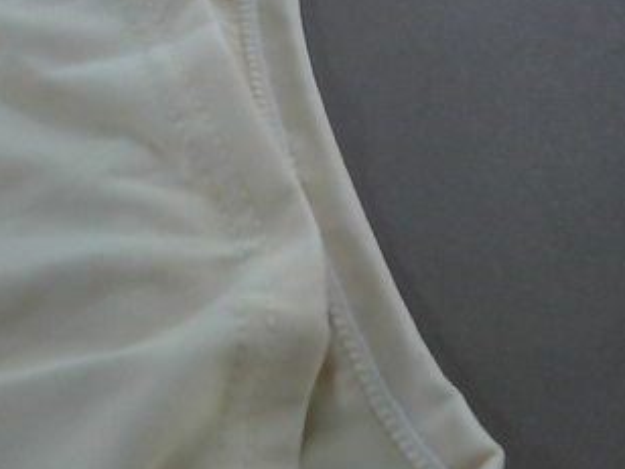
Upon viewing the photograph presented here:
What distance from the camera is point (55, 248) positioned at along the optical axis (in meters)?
0.219

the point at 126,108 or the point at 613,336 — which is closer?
the point at 613,336

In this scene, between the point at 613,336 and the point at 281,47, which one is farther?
the point at 281,47

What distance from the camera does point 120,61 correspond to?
23.3 cm

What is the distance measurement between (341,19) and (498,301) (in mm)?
85

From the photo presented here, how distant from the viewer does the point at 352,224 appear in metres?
0.213

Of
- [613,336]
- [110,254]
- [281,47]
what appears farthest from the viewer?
[281,47]

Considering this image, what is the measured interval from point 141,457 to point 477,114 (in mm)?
107

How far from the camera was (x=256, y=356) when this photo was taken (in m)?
0.202

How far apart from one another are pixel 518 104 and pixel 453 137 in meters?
0.017

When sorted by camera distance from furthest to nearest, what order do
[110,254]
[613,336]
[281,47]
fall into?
1. [281,47]
2. [110,254]
3. [613,336]

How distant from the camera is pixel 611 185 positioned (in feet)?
0.676

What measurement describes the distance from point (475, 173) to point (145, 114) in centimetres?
8.1

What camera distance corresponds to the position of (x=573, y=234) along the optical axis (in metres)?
0.204

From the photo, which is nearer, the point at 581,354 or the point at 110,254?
the point at 581,354

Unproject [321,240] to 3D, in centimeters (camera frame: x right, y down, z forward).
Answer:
(0.2, 0.1, 21.4)

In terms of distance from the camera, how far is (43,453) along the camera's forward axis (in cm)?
19.6

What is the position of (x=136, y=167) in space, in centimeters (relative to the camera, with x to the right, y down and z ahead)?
(-4.2, -1.6, 22.5)

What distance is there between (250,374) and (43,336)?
48mm

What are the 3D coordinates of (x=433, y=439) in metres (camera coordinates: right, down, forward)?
(0.024, 0.041, 0.192)

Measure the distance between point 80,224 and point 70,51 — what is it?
0.047m

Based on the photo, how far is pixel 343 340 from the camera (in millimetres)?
203

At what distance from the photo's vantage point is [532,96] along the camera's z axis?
0.218 metres
